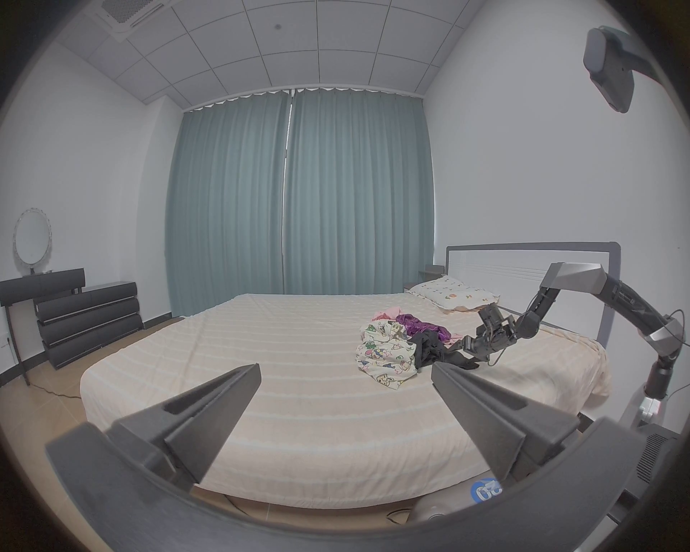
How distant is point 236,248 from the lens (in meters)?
1.901

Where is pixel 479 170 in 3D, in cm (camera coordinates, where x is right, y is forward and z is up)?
(109.1, 116.4, 84.6)

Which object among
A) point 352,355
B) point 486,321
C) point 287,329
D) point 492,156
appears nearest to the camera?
point 486,321

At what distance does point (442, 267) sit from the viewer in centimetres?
181.1

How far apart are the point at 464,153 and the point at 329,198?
1.404 metres

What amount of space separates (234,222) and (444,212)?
228.0 centimetres

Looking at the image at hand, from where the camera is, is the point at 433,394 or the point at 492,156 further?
the point at 492,156

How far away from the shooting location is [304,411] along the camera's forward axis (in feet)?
1.226

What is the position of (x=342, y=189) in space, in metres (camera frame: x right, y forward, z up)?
(-0.017, 1.893, 0.921)

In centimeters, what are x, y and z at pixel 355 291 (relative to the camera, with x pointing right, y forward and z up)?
(13.2, 203.7, -17.2)

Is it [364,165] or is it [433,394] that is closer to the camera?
[433,394]

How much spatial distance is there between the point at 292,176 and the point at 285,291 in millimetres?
1257

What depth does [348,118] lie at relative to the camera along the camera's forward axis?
1.791 meters

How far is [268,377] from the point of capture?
19.30 inches

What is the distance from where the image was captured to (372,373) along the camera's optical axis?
19.94 inches

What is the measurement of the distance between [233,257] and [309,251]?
2.876 ft

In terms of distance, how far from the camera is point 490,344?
0.398m

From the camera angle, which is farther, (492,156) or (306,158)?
(306,158)

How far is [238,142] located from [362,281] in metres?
2.223

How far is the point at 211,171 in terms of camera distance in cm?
175.7

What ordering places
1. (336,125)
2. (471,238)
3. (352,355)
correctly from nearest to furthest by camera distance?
(352,355) → (471,238) → (336,125)

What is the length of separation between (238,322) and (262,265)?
1134 mm

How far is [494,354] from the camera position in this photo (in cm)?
55.0
